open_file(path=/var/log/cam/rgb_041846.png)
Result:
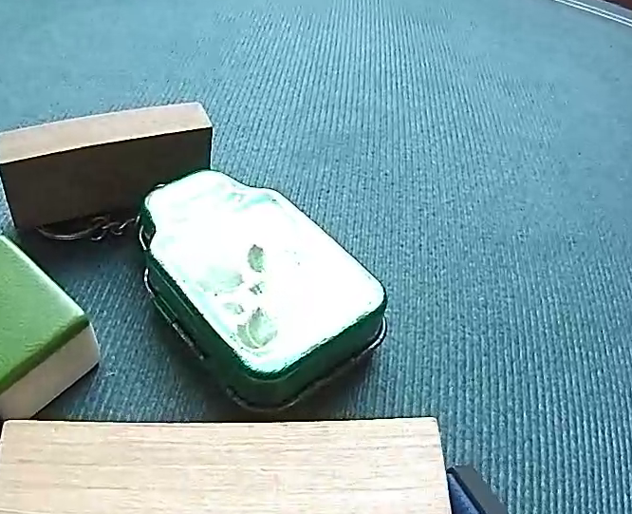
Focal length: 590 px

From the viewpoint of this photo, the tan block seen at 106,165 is 15.0 cm away.
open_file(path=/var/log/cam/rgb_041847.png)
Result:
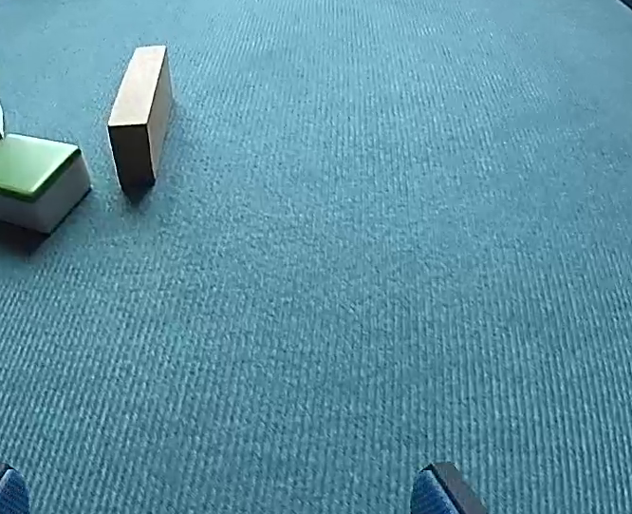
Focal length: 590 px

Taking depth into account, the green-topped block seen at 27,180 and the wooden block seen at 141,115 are 4.5 cm apart.
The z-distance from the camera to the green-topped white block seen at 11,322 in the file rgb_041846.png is 11.5 cm.
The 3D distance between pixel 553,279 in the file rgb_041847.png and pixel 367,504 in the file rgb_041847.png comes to 9.4 cm.
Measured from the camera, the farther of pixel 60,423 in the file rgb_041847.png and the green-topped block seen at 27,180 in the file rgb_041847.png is the green-topped block seen at 27,180 in the file rgb_041847.png.
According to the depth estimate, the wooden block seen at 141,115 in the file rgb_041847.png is 19.1 cm from the camera.
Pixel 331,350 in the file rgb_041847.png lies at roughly 15.8 cm from the camera.
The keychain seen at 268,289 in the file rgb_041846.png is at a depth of 13.0 cm.
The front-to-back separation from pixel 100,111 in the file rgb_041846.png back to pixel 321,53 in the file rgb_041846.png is 4.5 cm.
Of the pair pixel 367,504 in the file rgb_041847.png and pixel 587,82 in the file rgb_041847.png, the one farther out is pixel 587,82 in the file rgb_041847.png.
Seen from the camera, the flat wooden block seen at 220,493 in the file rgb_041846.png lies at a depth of 10.0 cm.
